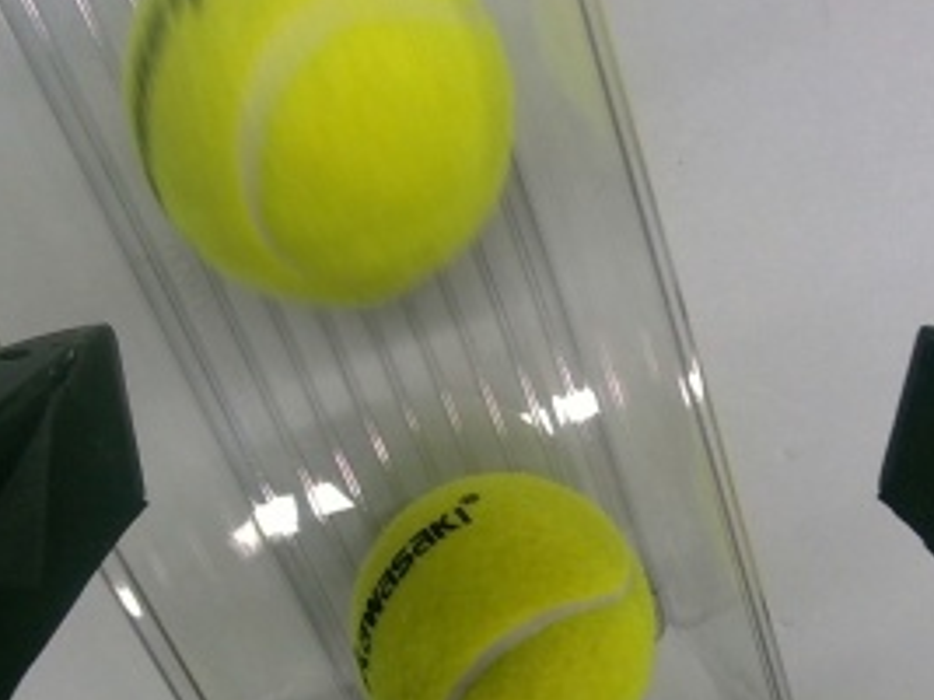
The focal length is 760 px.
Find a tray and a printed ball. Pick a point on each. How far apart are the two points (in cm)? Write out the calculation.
Tray: at (508, 362), depth ≈ 19.2 cm
Printed ball: at (508, 624), depth ≈ 13.7 cm
Gap across the image ≈ 5.0 cm
Depth gap = 19.2 − 13.7 = 5.5 cm
Total distance = √(gap across the image² + depth gap²) = √(5.0² + 5.5²) = 7.4 cm
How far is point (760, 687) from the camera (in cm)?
23.4
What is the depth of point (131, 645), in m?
0.196
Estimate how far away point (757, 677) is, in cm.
23.2
